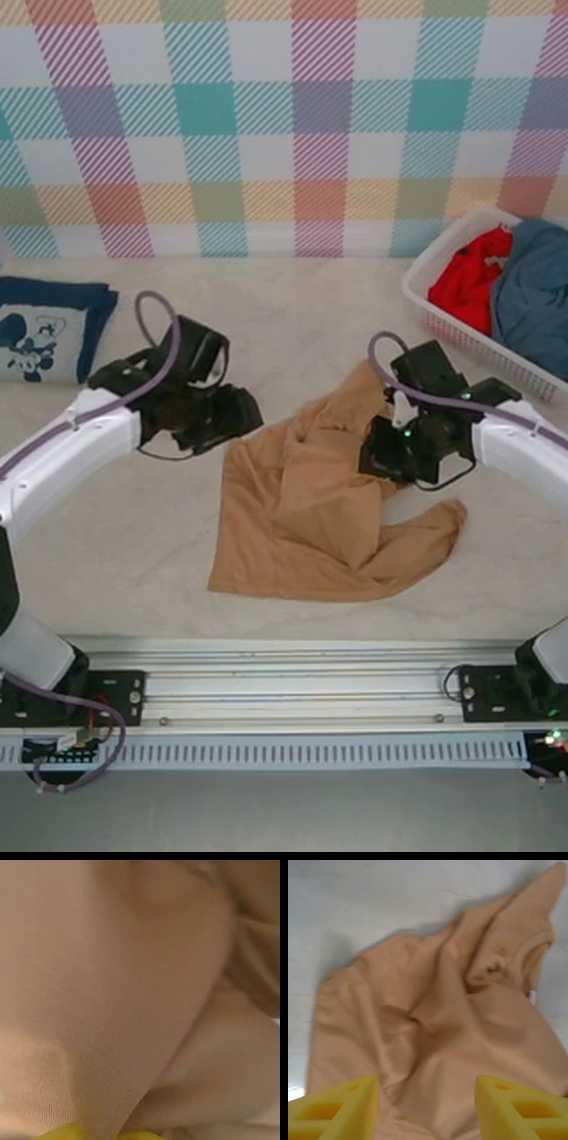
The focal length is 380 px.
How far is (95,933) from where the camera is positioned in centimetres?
9.7

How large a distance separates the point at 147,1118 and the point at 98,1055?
19mm

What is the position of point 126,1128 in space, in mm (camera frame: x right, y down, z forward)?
(-3, 28, 83)

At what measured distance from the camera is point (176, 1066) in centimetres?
9.6

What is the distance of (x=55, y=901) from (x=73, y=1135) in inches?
2.41

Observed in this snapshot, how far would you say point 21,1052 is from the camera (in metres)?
0.090

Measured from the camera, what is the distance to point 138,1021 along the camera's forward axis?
0.303ft

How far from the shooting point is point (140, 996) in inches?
3.74

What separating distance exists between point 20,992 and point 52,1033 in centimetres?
1.6

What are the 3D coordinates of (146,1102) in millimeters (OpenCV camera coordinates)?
(1, 24, 90)

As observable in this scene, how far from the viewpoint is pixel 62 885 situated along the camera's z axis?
10.3 cm

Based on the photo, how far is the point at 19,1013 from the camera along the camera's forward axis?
92 millimetres

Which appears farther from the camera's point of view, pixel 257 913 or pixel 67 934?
pixel 257 913

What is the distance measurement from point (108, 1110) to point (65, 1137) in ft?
0.036

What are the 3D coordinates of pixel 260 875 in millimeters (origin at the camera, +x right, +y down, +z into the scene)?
(44, -46, 145)

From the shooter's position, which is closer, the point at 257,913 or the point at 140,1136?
the point at 140,1136

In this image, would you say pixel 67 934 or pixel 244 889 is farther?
pixel 244 889

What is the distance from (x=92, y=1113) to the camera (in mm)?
82

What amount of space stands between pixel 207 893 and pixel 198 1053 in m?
0.063

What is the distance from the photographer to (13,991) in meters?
0.095

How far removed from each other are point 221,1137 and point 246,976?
7.5 cm
